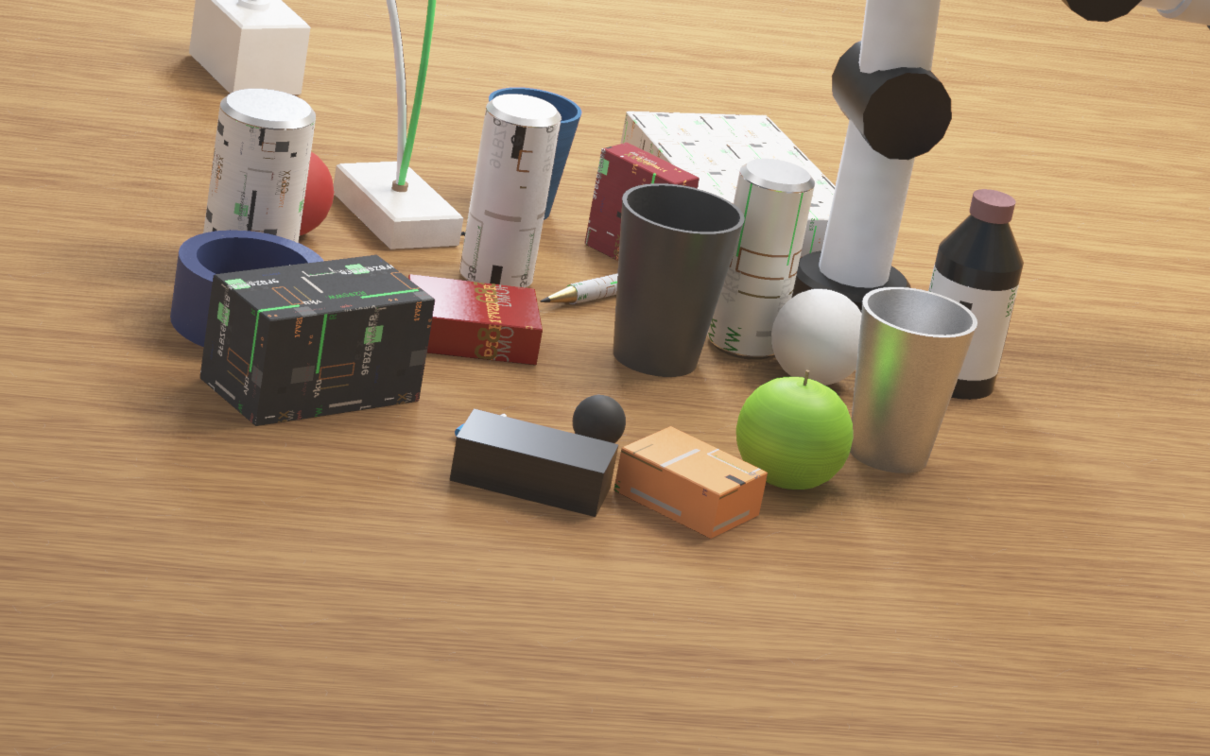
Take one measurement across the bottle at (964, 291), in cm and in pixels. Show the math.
True size ~ 5.9 cm
Endpoints: (930, 283), (1013, 303)
Size in the image = sqrt((1013 - 930)**2 + (303 - 283)**2) = 85 px
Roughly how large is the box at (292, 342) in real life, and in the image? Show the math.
True size ~ 14.8 cm
Endpoints: (203, 354), (430, 326)
Size in the image = sqrt((430 - 203)**2 + (354 - 326)**2) = 229 px
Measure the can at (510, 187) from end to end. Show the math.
True size ~ 13.4 cm
Endpoints: (495, 283), (526, 96)
Size in the image = sqrt((526 - 495)**2 + (283 - 96)**2) = 190 px
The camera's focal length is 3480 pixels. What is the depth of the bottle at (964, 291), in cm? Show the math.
Distance = focal length * true size / size in the image = 3480 * 5.9 / 85 = 241.6 cm
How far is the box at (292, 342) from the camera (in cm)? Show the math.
Distance = focal length * true size / size in the image = 3480 * 14.8 / 229 = 224.9 cm
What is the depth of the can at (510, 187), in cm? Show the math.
Distance = focal length * true size / size in the image = 3480 * 13.4 / 190 = 245.4 cm
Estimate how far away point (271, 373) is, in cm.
220.2
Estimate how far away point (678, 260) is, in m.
2.34
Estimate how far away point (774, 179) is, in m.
2.39
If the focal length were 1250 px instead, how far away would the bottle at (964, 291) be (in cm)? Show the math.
Distance = focal length * true size / size in the image = 1250 * 5.9 / 85 = 86.8 cm
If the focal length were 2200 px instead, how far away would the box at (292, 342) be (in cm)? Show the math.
Distance = focal length * true size / size in the image = 2200 * 14.8 / 229 = 142.2 cm
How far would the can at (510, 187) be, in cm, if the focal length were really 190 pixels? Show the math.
Distance = focal length * true size / size in the image = 190 * 13.4 / 190 = 13.4 cm
